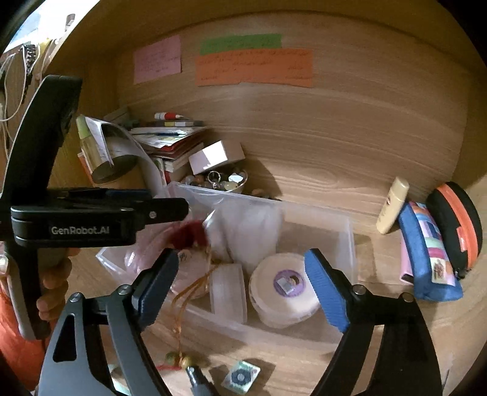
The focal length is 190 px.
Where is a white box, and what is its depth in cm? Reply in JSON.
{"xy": [224, 151], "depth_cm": 27.5}
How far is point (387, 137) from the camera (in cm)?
21.9
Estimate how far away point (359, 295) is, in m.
0.07
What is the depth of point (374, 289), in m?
0.18
